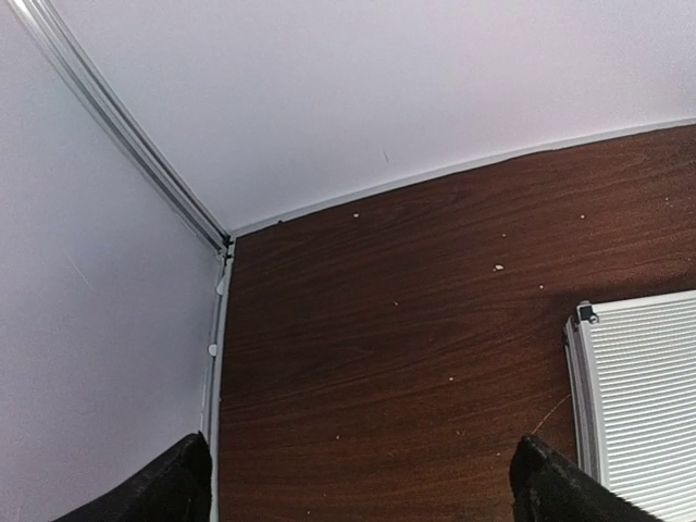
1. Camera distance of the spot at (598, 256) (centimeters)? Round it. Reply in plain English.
I'd estimate 37 cm.
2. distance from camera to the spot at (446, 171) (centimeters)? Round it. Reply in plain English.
Close to 51 cm.
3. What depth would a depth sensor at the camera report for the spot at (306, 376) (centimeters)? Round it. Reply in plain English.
Approximately 40 cm.
